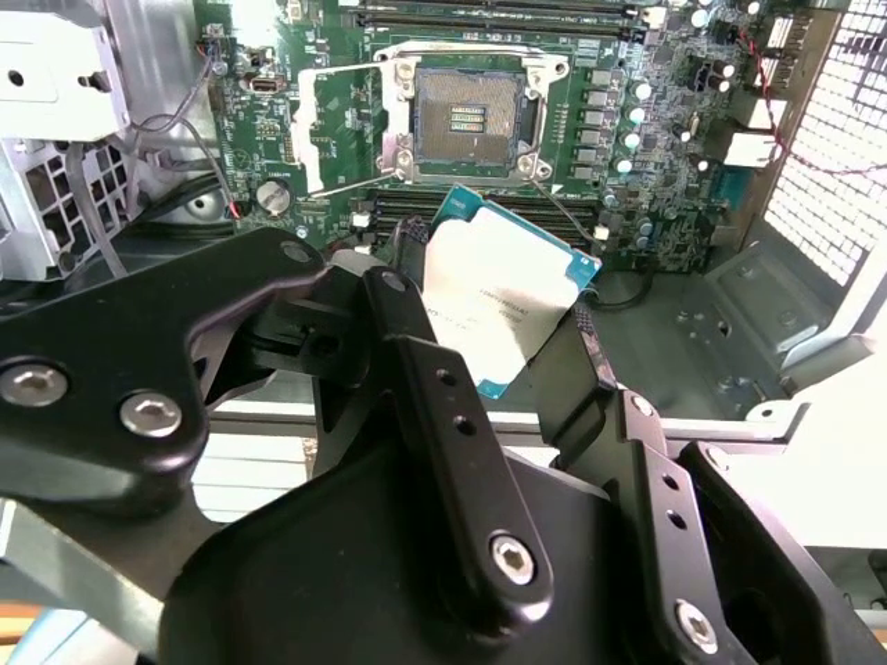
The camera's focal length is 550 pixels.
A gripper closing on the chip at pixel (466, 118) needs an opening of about 5.7 centimeters.
